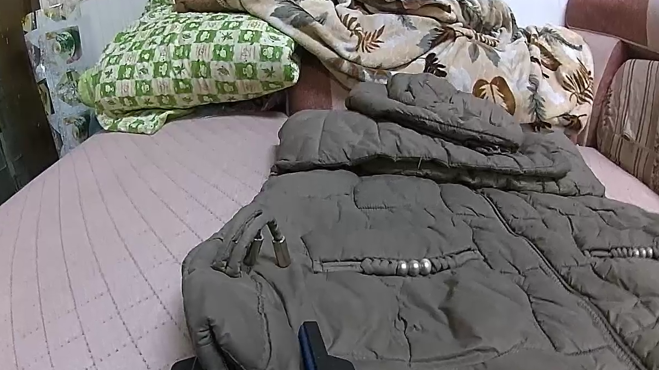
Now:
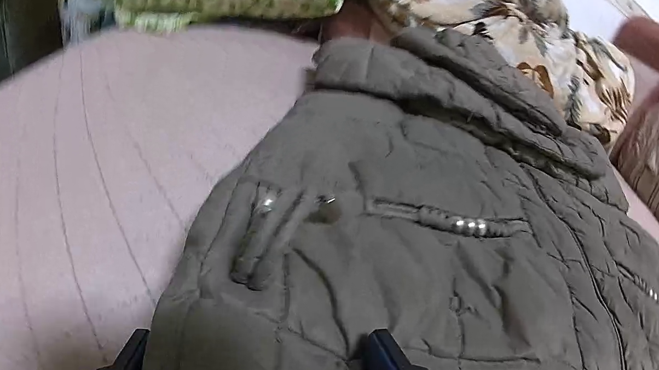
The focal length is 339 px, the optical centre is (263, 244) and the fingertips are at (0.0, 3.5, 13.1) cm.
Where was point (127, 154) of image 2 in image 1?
[123, 256]
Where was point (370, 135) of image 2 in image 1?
[321, 209]
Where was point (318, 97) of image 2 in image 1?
[277, 181]
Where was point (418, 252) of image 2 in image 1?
[360, 290]
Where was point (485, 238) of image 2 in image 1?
[432, 274]
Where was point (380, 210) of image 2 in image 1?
[325, 268]
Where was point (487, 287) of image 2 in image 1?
[434, 310]
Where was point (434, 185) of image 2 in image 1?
[381, 237]
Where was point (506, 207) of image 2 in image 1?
[454, 244]
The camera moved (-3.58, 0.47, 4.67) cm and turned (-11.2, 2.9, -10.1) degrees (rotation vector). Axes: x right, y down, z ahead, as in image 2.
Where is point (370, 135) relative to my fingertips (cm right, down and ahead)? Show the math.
Same point in image 1: (321, 209)
Lens distortion: too large to triangulate
Depth ~ 24.5 cm
Right of the camera ~ 8.4 cm
Down from the camera ~ -8.5 cm
From the fingertips = (right, down, depth) - fingertips = (8.4, -8.5, 24.5) - (0.0, 3.5, 13.1) = (8.4, -12.0, 11.4) cm
If I closed now, would that point be between the fingertips? no
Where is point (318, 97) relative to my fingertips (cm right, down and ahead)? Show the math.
Same point in image 1: (277, 181)
Lens distortion: too large to triangulate
Depth ~ 29.5 cm
Right of the camera ~ 5.2 cm
Down from the camera ~ -13.8 cm
From the fingertips = (right, down, depth) - fingertips = (5.2, -13.8, 29.5) - (0.0, 3.5, 13.1) = (5.2, -17.3, 16.4) cm
If I closed now, would that point be between the fingertips? no
